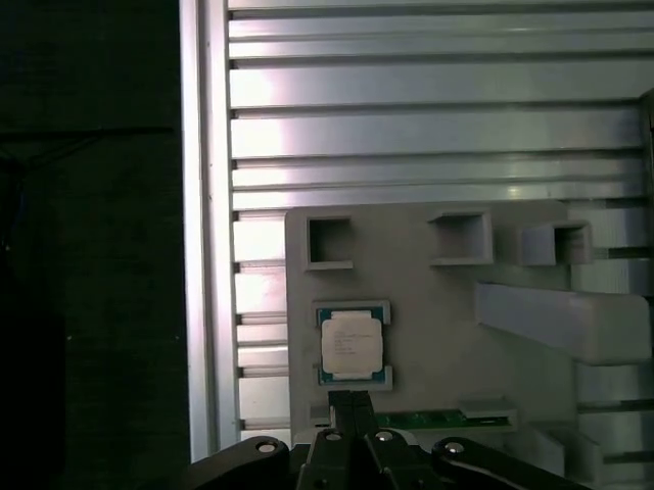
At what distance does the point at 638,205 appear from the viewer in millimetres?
318

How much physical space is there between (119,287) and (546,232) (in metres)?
1.141

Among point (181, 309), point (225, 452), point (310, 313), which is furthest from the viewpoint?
point (181, 309)

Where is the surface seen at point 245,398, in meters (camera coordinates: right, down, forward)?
(-0.060, 0.114, 0.307)

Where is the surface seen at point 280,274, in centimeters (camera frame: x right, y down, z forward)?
(-3.4, 1.9, 31.2)

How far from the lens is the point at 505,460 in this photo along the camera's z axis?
102 millimetres

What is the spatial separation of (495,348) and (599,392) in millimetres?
92

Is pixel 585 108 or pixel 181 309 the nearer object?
pixel 585 108

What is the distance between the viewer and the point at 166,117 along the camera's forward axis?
1.160m

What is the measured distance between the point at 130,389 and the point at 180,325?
227 mm

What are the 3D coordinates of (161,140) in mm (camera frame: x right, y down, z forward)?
(-468, -313, 1158)

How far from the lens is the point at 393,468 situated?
0.311 feet

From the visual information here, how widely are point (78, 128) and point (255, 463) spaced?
52.29 inches

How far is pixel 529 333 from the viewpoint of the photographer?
0.757 feet

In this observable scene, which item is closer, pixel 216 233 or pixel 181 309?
pixel 216 233

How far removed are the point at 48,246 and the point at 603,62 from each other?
1.308 meters

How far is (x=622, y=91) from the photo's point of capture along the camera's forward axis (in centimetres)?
32.0

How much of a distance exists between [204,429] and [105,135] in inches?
39.30

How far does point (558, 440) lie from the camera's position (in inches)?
11.56

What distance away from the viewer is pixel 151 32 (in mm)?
1171

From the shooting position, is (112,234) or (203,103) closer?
(203,103)

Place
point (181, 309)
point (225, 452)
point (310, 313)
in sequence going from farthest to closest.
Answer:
point (181, 309) > point (310, 313) > point (225, 452)

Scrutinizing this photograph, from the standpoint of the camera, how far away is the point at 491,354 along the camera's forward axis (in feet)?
1.002
